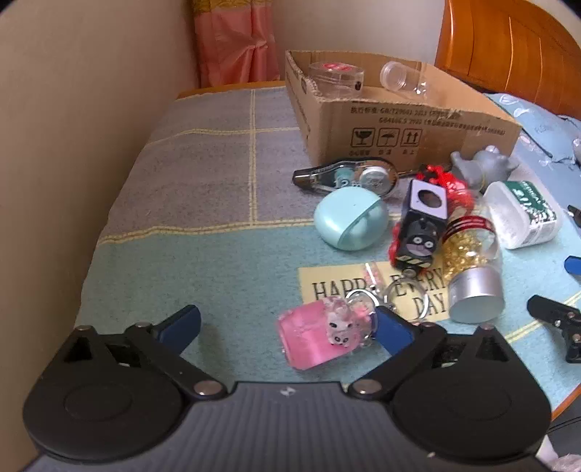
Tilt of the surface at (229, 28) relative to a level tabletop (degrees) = 79
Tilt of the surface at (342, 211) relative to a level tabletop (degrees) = 7
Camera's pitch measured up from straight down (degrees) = 39
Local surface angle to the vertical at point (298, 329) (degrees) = 72
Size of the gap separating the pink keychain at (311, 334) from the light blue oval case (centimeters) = 5
